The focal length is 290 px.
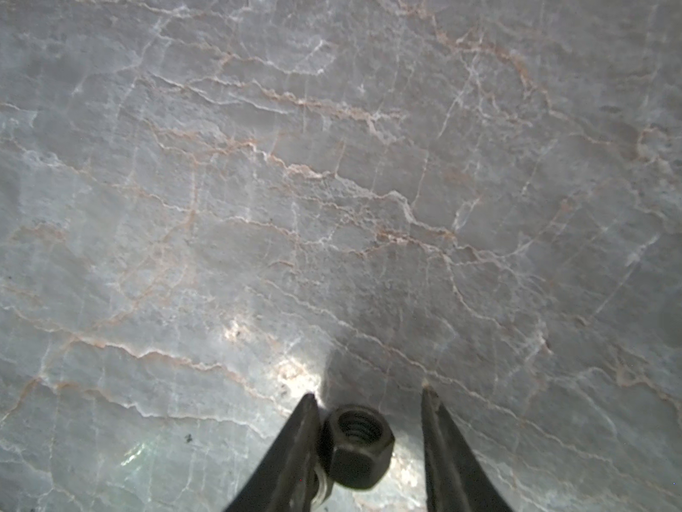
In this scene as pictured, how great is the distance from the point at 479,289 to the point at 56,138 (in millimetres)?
166

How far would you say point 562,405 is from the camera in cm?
9.1

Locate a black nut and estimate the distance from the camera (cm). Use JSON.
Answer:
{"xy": [357, 447], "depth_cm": 8.5}

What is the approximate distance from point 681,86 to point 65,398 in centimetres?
24.1

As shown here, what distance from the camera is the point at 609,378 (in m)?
0.087

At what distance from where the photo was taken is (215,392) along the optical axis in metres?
0.114

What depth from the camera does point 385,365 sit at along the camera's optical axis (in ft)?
0.330

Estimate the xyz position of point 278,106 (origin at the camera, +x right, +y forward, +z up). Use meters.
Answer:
(-0.021, 0.101, 0.049)

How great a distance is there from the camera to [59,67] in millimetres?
115

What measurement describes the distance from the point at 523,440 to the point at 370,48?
132mm

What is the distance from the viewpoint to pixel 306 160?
10.0cm

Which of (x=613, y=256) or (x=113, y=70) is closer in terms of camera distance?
(x=613, y=256)

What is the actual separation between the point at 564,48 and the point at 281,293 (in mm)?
118

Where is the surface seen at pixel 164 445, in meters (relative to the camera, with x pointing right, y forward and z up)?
(-0.068, 0.119, -0.068)

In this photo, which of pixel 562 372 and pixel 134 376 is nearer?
pixel 562 372

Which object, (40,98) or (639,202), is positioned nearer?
(639,202)

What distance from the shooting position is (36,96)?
4.65 inches

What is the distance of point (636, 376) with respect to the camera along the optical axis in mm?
86
